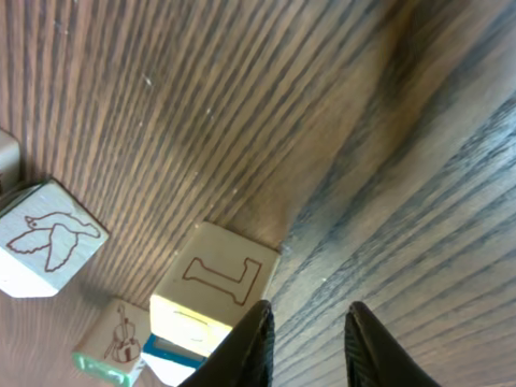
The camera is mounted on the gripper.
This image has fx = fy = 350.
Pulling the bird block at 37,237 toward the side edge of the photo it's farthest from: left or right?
right

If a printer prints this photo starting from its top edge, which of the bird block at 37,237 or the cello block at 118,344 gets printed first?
the bird block

